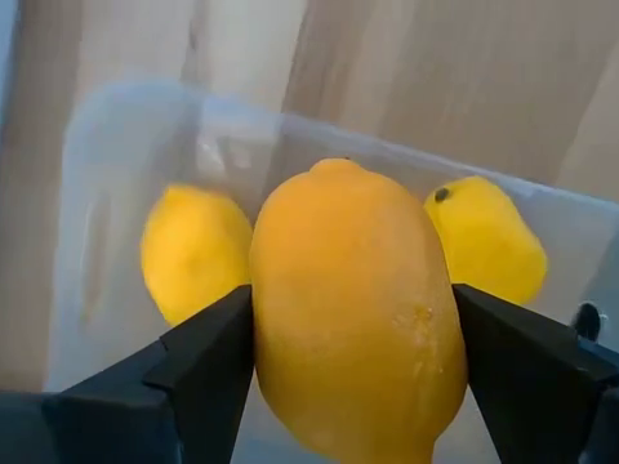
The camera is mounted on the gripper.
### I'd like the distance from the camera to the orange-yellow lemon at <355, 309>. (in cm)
8.3 cm

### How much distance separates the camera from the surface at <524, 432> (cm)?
7.5 cm

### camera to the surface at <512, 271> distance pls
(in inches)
6.5 in

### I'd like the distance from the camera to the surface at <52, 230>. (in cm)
20.9 cm

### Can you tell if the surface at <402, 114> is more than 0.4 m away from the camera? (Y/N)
N

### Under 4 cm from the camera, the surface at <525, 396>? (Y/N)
N

